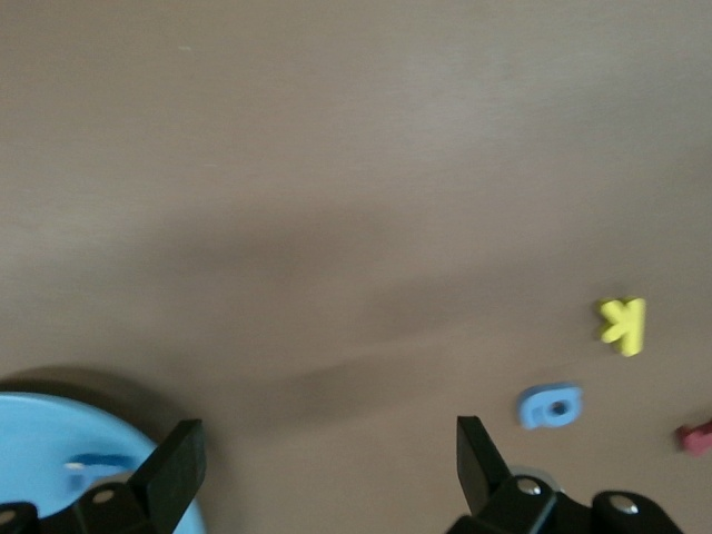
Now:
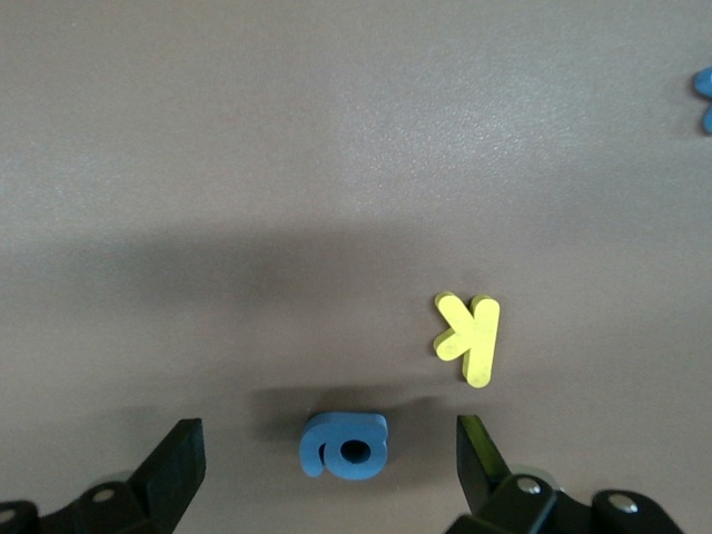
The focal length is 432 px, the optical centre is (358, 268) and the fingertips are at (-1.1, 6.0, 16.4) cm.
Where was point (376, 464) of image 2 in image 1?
[573, 413]
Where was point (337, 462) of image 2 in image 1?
[548, 416]
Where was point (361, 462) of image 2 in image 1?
[563, 413]
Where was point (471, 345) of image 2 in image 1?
[627, 329]
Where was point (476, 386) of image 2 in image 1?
[630, 354]
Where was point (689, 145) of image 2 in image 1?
out of view
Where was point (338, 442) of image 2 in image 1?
[547, 404]
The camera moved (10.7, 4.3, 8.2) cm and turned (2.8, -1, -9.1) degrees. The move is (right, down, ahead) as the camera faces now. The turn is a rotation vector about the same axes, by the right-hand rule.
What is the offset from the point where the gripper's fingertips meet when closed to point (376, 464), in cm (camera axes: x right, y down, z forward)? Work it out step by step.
Same point in image 1: (573, 413)
Lens distortion: small
Without the rotation = (573, 413) rotated by (-2.8, 1, 9.1) degrees = (559, 472)
Parallax in x = 559 - 376 = 183 px
Pixels from centre = 559 - 358 = 201 px
Depth = (focal length · move right - pixels from centre · move ahead) / parallax = (432 · 10.7 - 201 · 8.2) / 183 = (4622.4 - 1648.2) / 183 = 2974.2 / 183 = 16.3 cm
Right of the camera = (x - centre x) · depth / focal length = (376 - 358) · 16.3 / 432 = 0.7 cm
Down from the camera = (y - centre y) · depth / focal length = (464 - 268) · 16.3 / 432 = 7.4 cm
Offset = (right, down, depth) - fingertips = (0.7, 7.4, 16.3) - (-1.1, 6.0, 16.4) = (1.8, 1.4, -0.1) cm
If I closed now, would that point be between the fingertips? maybe
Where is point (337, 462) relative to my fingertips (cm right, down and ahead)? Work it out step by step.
Same point in image 1: (548, 416)
Lens distortion: small
Without the rotation = (548, 416) rotated by (-2.8, 1, 9.1) degrees = (533, 471)
Parallax in x = 533 - 337 = 196 px
Pixels from centre = 533 - 358 = 175 px
Depth = (focal length · move right - pixels from centre · move ahead) / parallax = (432 · 10.7 - 175 · 8.2) / 196 = (4622.4 - 1435) / 196 = 3187.4 / 196 = 16.3 cm
Right of the camera = (x - centre x) · depth / focal length = (337 - 358) · 16.3 / 432 = -0.8 cm
Down from the camera = (y - centre y) · depth / focal length = (462 - 268) · 16.3 / 432 = 7.3 cm
Offset = (right, down, depth) - fingertips = (-0.8, 7.3, 16.3) - (-1.1, 6.0, 16.4) = (0.3, 1.3, -0.1) cm
If I closed now, would that point be between the fingertips? maybe
